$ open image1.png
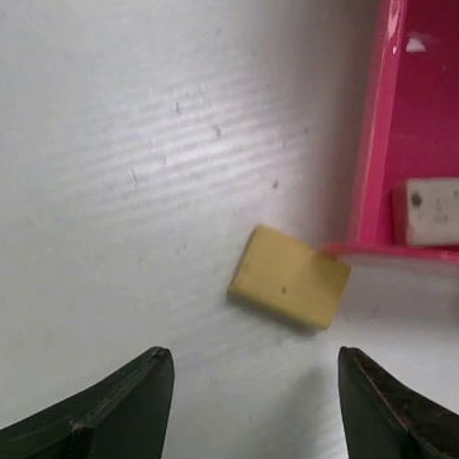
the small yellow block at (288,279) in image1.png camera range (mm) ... 148
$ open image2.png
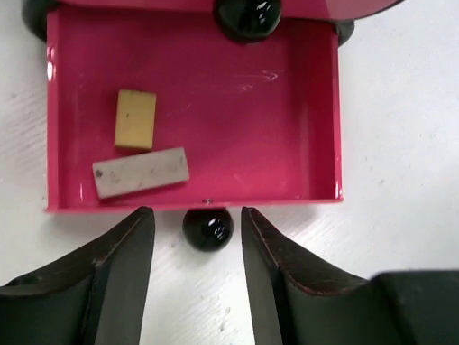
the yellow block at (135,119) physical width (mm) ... 22
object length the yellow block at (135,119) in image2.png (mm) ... 34
